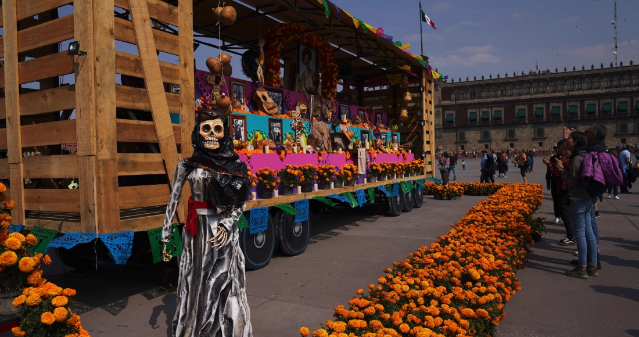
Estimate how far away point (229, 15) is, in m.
5.887
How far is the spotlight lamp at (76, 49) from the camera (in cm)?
428.9
